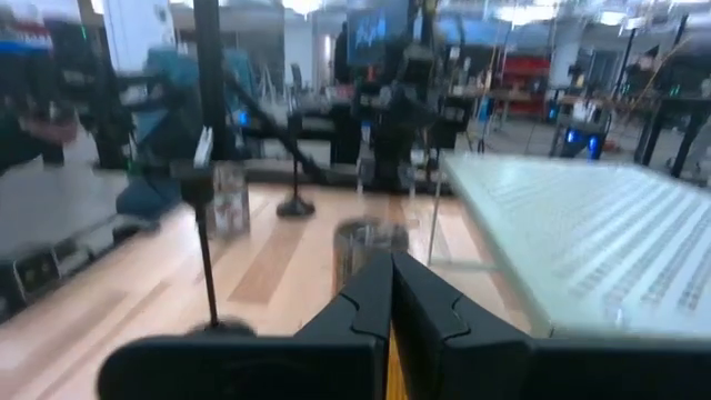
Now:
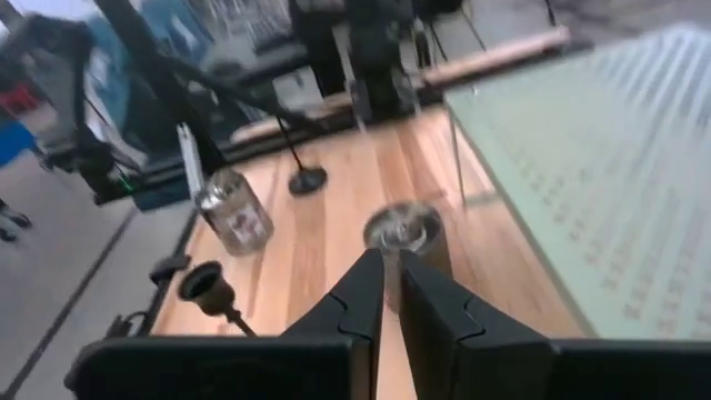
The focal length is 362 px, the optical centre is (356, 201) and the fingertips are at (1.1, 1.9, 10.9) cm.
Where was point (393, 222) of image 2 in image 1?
[365, 228]
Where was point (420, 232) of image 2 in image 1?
[386, 240]
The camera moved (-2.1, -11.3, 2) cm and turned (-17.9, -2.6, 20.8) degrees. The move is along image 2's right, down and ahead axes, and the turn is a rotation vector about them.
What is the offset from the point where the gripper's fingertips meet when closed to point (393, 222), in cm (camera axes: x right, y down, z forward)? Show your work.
In image 1: (365, 228)
Lens distortion: small
Corrected for the turn = (365, 228) rotated by (17.9, 2.6, -20.8) degrees = (370, 107)
Disparity in y = 107 − 222 = -115 px
Pixels from centre = 107 − 201 = -94 px
Depth = (focal length × move down − pixels from centre × move ahead) / disparity = (362 × (-11.3) − (-94) × 2) / (-115) = (-4090.6 − (-188)) / (-115) = -3902.6 / (-115) = 33.9 cm
Right of the camera = (x − centre x) × depth / focal length = (393 − 356) × 33.9 / 362 = 3.5 cm
Down from the camera = (y − centre y) × depth / focal length = (222 − 201) × 33.9 / 362 = 2.0 cm
From the fingertips = (right, down, depth) − fingertips = (3.5, 2.0, 33.9) − (1.1, 1.9, 10.9) = (2.4, 0.1, 23.0) cm
Would the fingertips close on that exact spot? no
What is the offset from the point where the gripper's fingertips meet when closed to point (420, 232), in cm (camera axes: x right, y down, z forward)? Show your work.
In image 1: (386, 240)
Lens distortion: small
Corrected for the turn = (386, 240) rotated by (17.9, 2.6, -20.8) degrees = (395, 111)
Disparity in y = 111 − 232 = -121 px
Pixels from centre = 111 − 201 = -90 px
Depth = (focal length × move down − pixels from centre × move ahead) / disparity = (362 × (-11.3) − (-90) × 2) / (-121) = (-4090.6 − (-180)) / (-121) = -3910.6 / (-121) = 32.3 cm
Right of the camera = (x − centre x) × depth / focal length = (420 − 356) × 32.3 / 362 = 5.7 cm
Down from the camera = (y − centre y) × depth / focal length = (232 − 201) × 32.3 / 362 = 2.8 cm
From the fingertips = (right, down, depth) − fingertips = (5.7, 2.8, 32.3) − (1.1, 1.9, 10.9) = (4.6, 0.9, 21.4) cm
Would the fingertips close on that exact spot? no
